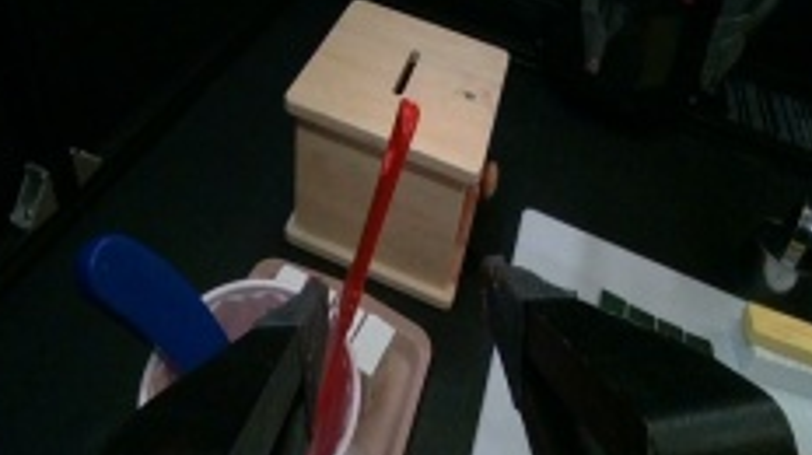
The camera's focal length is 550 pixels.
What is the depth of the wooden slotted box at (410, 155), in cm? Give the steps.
Real size ~ 14.5 cm
Opposite edges: (294, 128), (482, 172)
Size in pixels = sqrt((482 - 294)**2 + (172 - 128)**2) = 193 px
Distance from the camera = focal length * real size / size in pixels = 550 * 14.5 / 193 = 41.3 cm
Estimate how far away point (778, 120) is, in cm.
67.2
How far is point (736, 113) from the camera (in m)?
0.671
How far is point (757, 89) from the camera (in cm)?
71.3
